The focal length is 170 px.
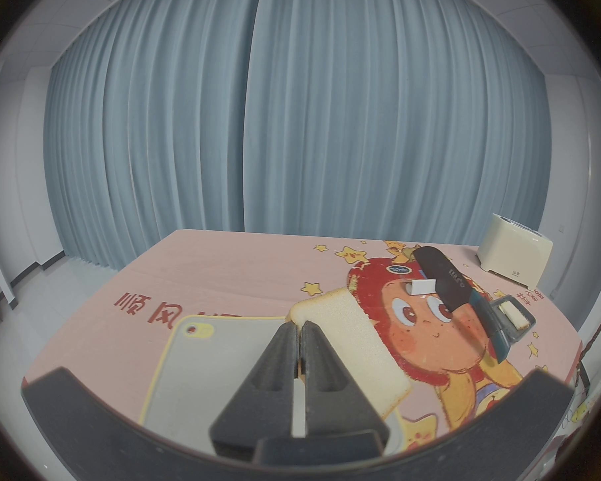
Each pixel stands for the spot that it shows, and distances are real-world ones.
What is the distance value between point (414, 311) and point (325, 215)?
0.79 metres

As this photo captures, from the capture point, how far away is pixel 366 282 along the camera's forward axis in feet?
1.07

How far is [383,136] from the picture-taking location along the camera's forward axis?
2.600ft

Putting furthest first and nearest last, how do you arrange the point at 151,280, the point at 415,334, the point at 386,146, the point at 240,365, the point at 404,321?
1. the point at 386,146
2. the point at 151,280
3. the point at 404,321
4. the point at 415,334
5. the point at 240,365

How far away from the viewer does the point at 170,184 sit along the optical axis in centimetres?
91.9

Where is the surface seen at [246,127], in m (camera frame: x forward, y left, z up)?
(0.748, 0.267, 0.565)

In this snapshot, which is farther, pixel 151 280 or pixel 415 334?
pixel 151 280

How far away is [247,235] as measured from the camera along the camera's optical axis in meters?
0.49

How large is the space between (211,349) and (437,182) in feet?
4.36

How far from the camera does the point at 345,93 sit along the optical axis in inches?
27.72

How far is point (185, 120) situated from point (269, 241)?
37.08 inches

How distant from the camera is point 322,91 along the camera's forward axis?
0.70 meters

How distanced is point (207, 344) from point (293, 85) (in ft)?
3.42

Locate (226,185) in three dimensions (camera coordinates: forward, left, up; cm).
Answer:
(87.9, 40.4, 30.3)

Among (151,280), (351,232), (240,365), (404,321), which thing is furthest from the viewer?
(351,232)

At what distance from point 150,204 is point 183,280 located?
44.47 inches

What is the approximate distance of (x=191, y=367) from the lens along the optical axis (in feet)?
0.49

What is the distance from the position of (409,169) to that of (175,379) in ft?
4.00

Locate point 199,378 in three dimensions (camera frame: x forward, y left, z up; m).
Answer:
(0.139, 0.107, -0.150)

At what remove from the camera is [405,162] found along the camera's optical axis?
2.825 feet

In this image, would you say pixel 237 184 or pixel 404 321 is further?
pixel 237 184

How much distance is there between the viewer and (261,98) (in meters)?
0.71

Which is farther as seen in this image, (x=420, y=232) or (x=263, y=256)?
(x=420, y=232)
